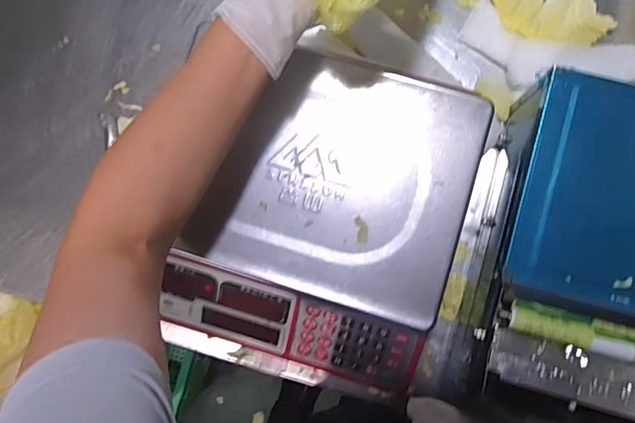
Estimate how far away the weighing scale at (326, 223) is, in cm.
48.6
